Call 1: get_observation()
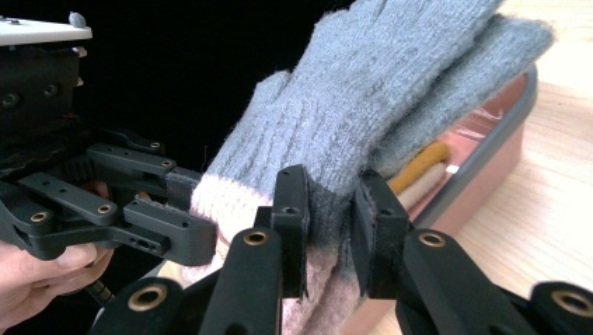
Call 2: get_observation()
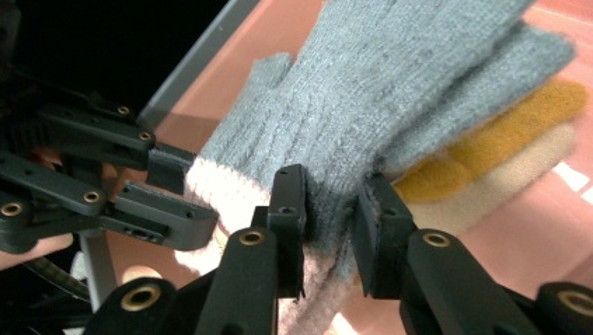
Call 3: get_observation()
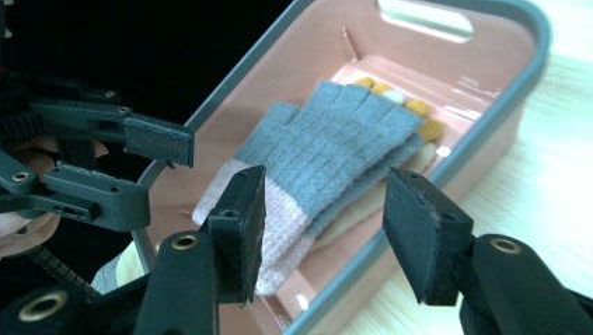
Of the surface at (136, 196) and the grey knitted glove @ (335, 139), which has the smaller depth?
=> the surface at (136, 196)
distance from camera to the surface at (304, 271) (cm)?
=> 24.8 cm
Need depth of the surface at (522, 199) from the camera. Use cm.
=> 19.4 cm
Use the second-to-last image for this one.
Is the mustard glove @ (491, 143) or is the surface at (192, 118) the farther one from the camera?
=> the surface at (192, 118)
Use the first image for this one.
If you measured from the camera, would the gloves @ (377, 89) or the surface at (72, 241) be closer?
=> the gloves @ (377, 89)
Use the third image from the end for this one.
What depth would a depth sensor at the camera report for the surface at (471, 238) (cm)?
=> 22.9 cm
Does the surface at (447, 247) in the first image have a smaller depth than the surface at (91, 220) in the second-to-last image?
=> yes
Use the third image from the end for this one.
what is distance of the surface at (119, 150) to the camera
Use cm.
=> 17.3 cm
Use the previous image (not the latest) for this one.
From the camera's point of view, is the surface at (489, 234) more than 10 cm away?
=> yes
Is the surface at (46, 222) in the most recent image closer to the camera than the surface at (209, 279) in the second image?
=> no
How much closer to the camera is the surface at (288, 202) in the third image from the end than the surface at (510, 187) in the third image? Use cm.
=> 12.2 cm
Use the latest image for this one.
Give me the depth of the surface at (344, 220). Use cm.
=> 22.1 cm
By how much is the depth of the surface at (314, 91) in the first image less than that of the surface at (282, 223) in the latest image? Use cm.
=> 6.4 cm
